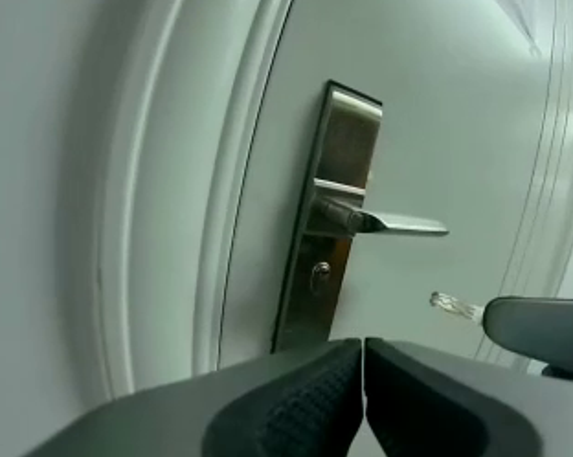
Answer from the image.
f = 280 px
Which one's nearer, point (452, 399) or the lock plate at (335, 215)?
point (452, 399)
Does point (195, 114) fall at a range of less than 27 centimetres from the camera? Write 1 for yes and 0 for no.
1
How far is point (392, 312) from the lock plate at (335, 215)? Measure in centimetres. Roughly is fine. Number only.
20
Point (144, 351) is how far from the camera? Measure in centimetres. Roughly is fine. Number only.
24
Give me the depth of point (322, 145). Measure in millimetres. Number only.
258
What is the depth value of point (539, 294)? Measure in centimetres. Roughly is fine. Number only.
59
